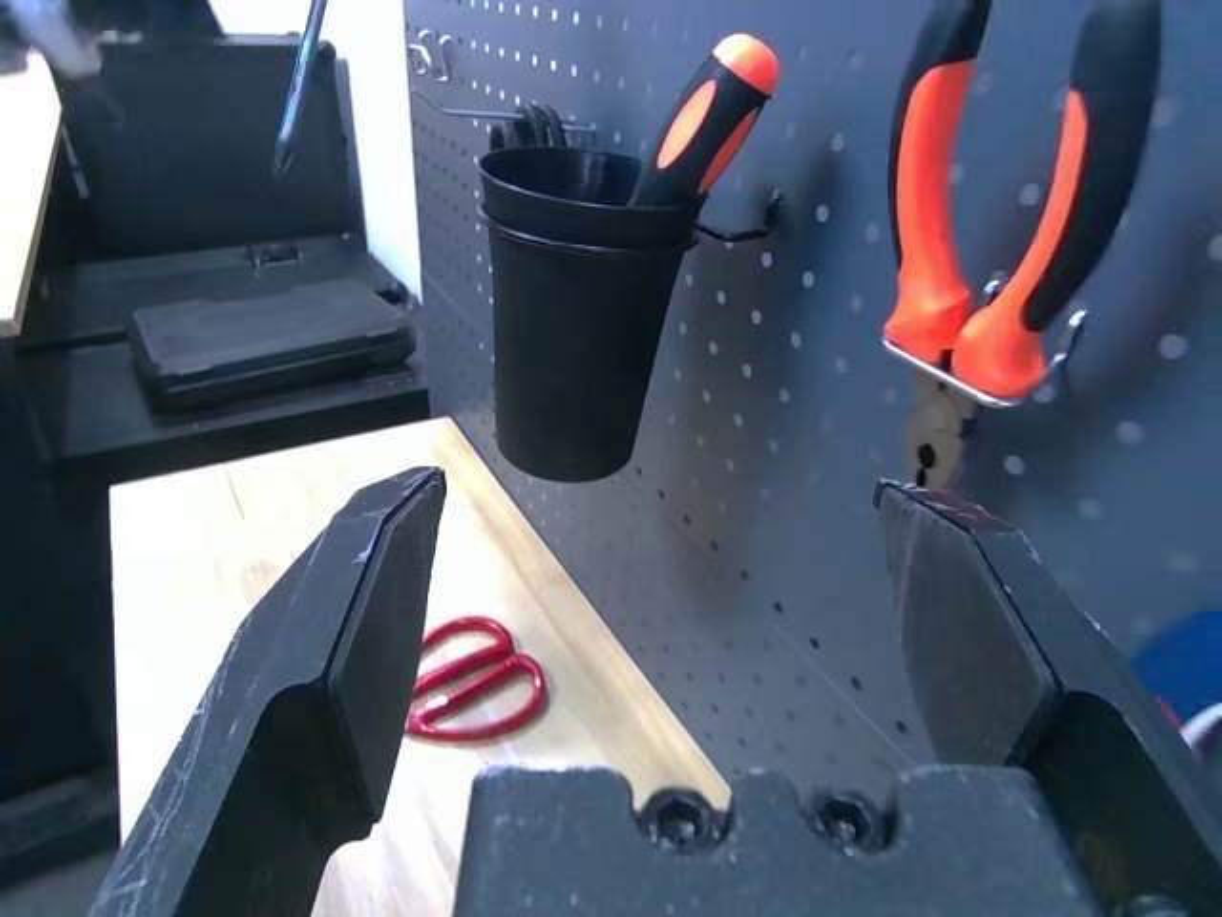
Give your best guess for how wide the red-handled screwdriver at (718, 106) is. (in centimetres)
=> 2.4 centimetres or so.
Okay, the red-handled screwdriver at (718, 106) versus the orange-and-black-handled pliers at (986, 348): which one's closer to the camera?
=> The orange-and-black-handled pliers, it seems.
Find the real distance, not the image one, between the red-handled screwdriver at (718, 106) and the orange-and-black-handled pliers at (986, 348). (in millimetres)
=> I'd say 111 millimetres.
